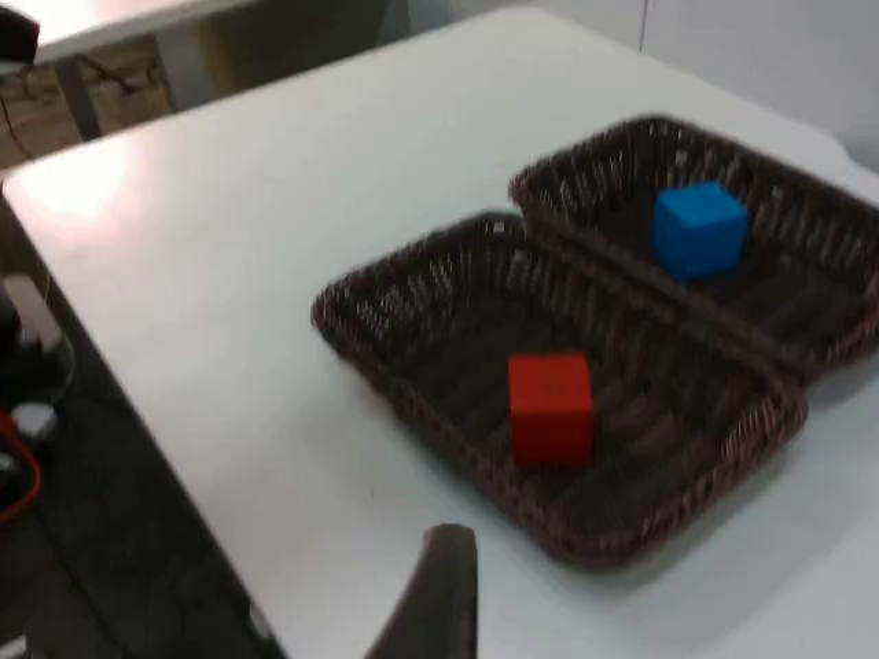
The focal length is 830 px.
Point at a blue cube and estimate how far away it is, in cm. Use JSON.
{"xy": [701, 223], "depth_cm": 61.3}
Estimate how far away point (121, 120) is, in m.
2.29
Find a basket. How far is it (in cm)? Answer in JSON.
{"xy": [431, 319], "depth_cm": 63.0}
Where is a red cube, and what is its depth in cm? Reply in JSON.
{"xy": [551, 390], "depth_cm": 50.3}
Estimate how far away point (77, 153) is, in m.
0.87
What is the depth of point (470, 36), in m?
1.05
